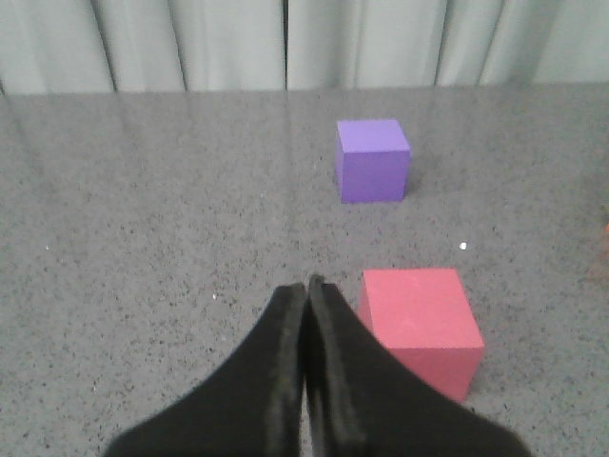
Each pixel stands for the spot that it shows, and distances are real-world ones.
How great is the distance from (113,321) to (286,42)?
433mm

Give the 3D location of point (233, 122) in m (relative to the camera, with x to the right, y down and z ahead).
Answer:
(-0.090, -0.106, 0.585)

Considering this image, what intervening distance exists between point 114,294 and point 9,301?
0.080m

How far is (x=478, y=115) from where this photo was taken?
0.591 m

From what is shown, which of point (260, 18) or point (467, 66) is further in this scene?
point (467, 66)

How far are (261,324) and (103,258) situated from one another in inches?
13.43

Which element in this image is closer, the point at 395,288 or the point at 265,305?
the point at 395,288

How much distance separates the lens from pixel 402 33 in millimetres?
621

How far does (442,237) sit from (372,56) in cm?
33.0

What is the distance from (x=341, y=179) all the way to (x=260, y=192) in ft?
0.277

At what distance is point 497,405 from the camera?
29.4cm

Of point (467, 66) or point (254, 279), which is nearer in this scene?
point (254, 279)

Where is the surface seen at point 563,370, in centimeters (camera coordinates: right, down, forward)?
(17.1, 10.8, 31.1)

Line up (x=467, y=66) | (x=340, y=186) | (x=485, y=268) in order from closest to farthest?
1. (x=485, y=268)
2. (x=340, y=186)
3. (x=467, y=66)

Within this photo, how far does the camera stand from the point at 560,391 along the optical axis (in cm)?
30.0

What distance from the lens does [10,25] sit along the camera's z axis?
23.32 inches

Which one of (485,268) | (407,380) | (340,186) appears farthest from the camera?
(340,186)

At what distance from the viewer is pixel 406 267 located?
0.384 metres

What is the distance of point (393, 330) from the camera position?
26.6 cm

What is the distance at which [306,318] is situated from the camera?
0.362 feet

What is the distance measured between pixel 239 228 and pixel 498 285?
223 mm

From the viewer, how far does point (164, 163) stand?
512 mm

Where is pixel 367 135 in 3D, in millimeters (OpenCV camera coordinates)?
(59, -67, 438)
